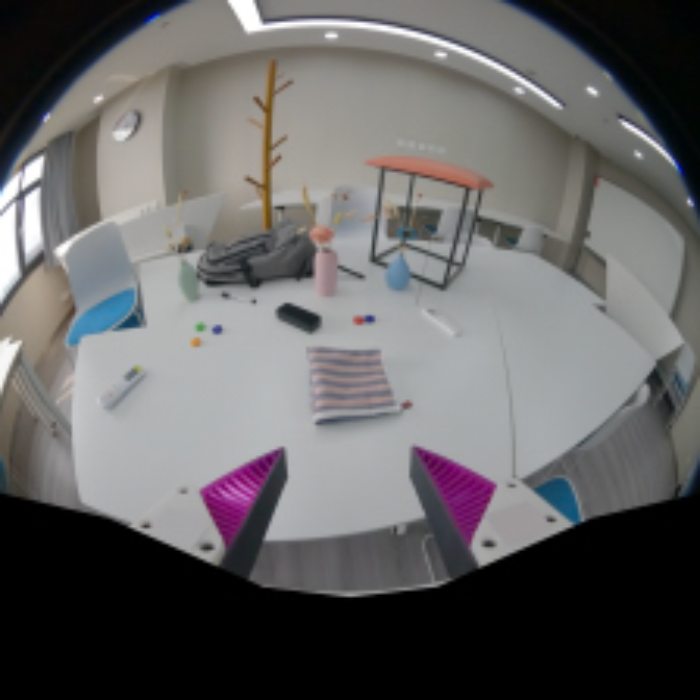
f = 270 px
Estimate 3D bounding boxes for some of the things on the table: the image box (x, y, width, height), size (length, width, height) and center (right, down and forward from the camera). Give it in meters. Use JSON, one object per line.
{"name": "striped cloth pouch", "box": [306, 347, 97, 78], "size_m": [0.184, 0.176, 0.031], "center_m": [0.000, 0.072, 0.593]}

